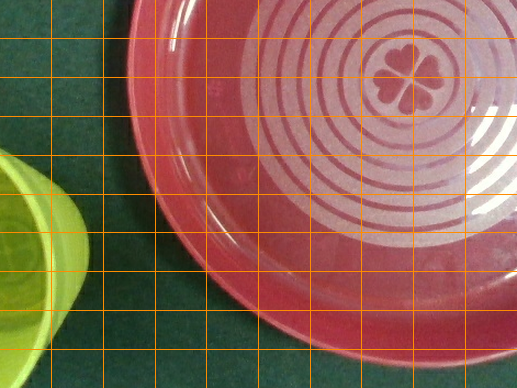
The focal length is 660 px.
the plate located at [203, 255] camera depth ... 21.5 cm
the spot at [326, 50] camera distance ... 23.0 cm
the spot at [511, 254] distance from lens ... 23.2 cm
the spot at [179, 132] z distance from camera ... 22.5 cm
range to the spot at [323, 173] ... 22.9 cm
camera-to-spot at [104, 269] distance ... 22.9 cm
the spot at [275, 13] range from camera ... 22.9 cm
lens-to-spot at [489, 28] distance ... 23.1 cm
